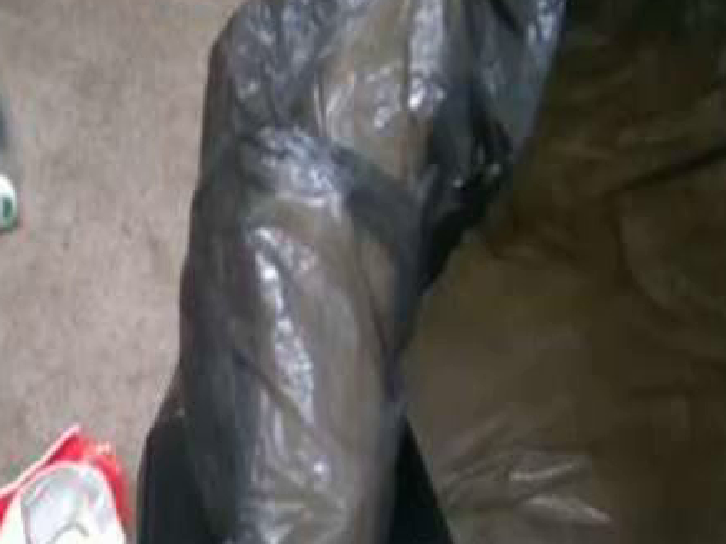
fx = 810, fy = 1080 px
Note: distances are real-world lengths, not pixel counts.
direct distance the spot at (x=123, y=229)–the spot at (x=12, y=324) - 5.6 in
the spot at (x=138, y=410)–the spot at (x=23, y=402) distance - 3.6 in
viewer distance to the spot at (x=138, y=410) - 25.0 in
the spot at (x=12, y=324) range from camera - 25.6 in
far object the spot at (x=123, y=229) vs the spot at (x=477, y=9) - the spot at (x=123, y=229)
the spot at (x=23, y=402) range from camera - 23.8 in
